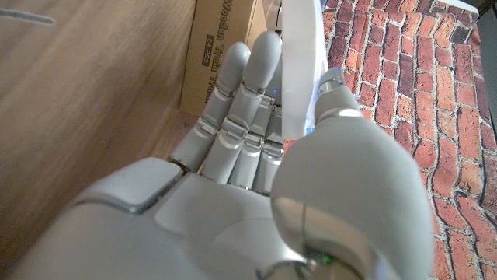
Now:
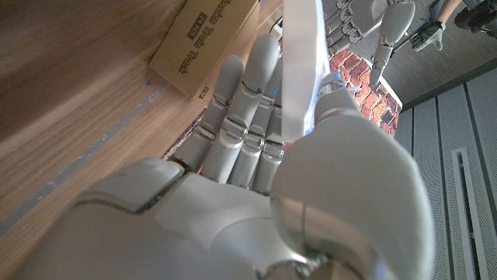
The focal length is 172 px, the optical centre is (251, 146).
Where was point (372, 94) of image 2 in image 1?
[426, 18]
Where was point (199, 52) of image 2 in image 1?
[218, 75]
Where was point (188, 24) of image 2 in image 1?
[199, 54]
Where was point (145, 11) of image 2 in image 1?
[159, 63]
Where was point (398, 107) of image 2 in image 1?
[474, 15]
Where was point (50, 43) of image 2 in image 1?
[97, 132]
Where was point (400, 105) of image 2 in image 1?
[475, 11]
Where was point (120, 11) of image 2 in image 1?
[140, 74]
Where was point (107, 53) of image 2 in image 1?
[143, 117]
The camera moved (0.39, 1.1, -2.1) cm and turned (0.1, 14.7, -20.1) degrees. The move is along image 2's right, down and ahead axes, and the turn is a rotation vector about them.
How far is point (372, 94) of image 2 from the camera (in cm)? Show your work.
Match in image 1: (426, 18)
Lens distortion: small, but non-square pixels can throw off triangulation
Depth by eye: about 94.5 cm
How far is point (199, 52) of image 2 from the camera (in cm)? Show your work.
Match in image 1: (218, 75)
Lens distortion: small, but non-square pixels can throw off triangulation
Depth by eye: about 20.8 cm
